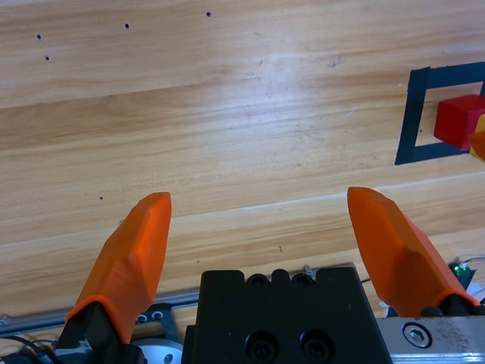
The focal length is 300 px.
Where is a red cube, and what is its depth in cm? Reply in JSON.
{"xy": [457, 120], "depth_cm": 28.8}
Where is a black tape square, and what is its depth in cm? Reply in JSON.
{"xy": [414, 113], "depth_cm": 31.0}
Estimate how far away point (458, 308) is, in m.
0.081
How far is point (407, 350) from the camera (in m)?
0.068
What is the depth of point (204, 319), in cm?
7.0
